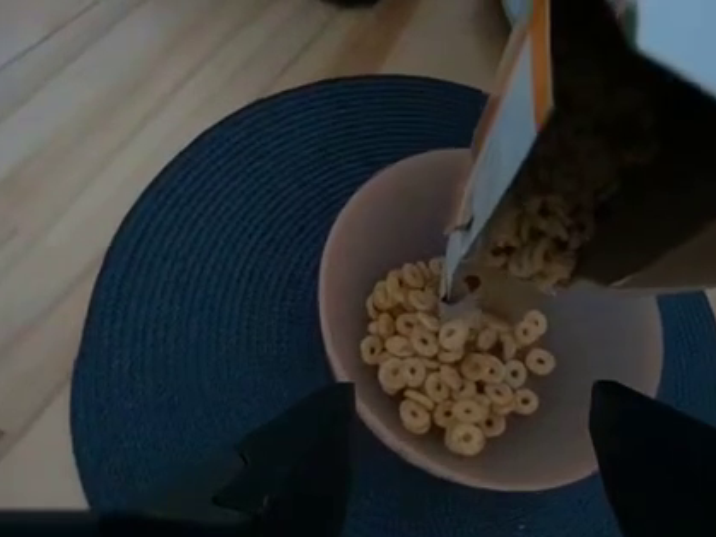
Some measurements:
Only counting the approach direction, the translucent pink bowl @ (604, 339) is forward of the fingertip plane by 18 cm.
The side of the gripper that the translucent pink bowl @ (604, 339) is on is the right.
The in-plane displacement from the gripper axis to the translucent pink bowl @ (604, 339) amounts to 8 cm right and 6 cm down.
